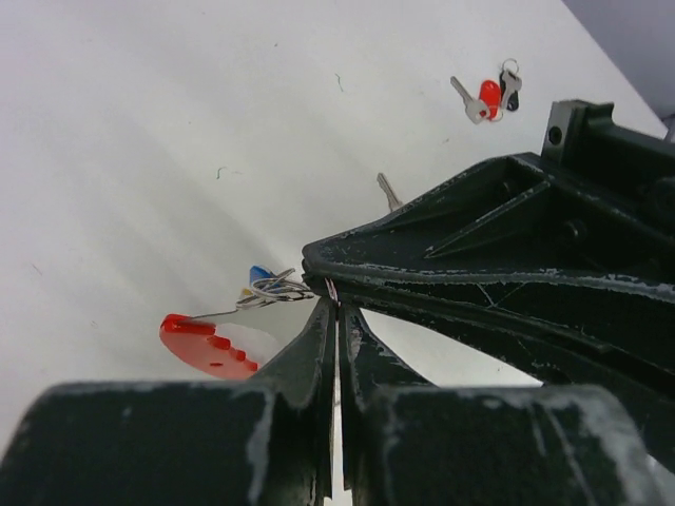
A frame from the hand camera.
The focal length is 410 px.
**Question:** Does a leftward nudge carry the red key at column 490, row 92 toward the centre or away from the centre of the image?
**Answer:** toward the centre

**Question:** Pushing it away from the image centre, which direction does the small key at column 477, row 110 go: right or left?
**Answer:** right

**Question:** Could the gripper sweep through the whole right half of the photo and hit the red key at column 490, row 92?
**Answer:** yes

